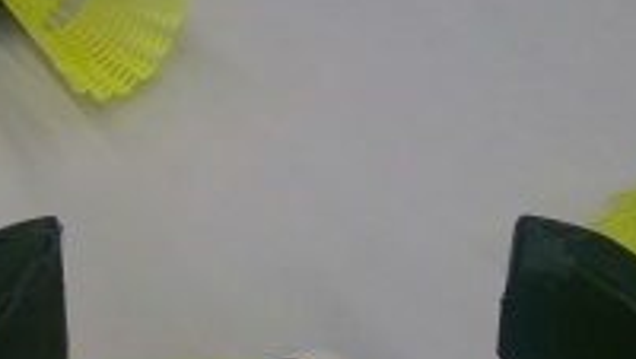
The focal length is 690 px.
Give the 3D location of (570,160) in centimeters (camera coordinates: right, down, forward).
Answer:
(9.5, -0.7, 27.9)

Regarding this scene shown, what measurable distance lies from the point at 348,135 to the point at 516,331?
0.165 meters

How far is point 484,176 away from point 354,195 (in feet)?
0.174

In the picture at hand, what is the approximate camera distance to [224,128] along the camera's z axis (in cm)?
24.5

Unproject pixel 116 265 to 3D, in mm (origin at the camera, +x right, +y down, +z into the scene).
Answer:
(-60, 25, 199)

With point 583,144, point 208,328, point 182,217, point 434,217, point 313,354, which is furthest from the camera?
point 583,144

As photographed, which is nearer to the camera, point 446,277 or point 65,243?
point 65,243

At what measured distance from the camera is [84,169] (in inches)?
8.57

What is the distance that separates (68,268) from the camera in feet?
0.636

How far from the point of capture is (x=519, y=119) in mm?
288

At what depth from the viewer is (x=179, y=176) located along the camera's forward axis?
8.91 inches

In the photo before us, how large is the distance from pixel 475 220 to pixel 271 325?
0.282 ft

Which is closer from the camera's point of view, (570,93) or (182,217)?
(182,217)

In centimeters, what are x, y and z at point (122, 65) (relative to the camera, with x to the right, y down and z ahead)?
(-7.0, -4.1, 24.2)

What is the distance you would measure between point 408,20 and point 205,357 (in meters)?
0.186

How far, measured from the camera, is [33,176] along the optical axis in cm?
21.1

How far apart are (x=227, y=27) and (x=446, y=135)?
3.80 inches

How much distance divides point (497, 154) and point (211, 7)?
0.128m

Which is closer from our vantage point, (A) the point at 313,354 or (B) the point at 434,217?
(A) the point at 313,354

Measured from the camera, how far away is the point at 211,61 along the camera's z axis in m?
0.266

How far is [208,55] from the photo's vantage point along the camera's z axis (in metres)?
0.268

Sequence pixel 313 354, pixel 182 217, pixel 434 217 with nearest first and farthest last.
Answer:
pixel 313 354, pixel 182 217, pixel 434 217

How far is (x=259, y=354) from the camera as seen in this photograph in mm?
193
